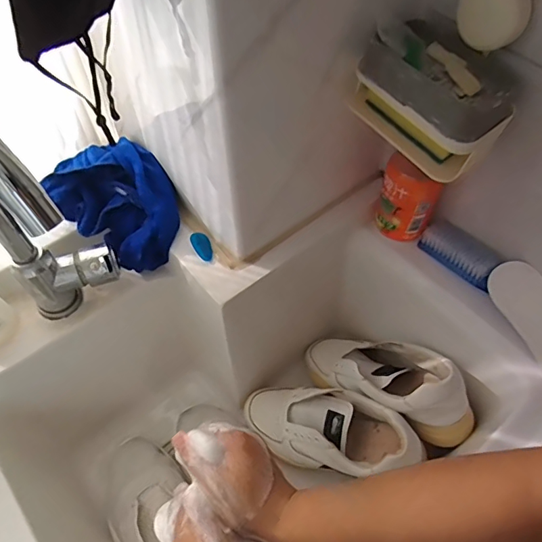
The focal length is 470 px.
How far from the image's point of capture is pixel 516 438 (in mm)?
437

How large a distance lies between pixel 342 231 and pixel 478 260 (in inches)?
6.81

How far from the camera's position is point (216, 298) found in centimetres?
50.1

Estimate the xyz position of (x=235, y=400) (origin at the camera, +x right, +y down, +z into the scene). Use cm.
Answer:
(-4.9, 18.2, 64.6)

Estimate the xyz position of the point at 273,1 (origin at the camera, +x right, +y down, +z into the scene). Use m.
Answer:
(0.002, -0.187, 0.334)

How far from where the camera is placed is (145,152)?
0.56 meters

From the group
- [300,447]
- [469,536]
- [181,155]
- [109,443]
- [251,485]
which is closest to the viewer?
[469,536]

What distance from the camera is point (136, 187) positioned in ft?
1.75

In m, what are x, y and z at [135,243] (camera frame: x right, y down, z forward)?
(-0.150, -0.029, 0.531)

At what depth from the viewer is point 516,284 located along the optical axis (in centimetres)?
49.0

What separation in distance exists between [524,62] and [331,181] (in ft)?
0.77

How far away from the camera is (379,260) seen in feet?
1.91

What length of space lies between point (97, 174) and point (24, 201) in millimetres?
269

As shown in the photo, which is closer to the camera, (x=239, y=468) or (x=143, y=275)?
(x=239, y=468)

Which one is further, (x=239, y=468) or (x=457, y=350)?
(x=457, y=350)

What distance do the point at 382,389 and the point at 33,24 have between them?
460 millimetres

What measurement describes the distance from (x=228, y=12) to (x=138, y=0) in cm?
27.3

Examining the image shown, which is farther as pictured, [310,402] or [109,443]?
[109,443]

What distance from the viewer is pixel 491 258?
51.2 centimetres

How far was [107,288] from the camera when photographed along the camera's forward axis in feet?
1.82

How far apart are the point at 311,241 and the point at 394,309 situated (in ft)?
0.47

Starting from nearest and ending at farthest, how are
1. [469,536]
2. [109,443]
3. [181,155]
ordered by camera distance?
1. [469,536]
2. [181,155]
3. [109,443]

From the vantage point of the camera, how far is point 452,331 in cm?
53.8
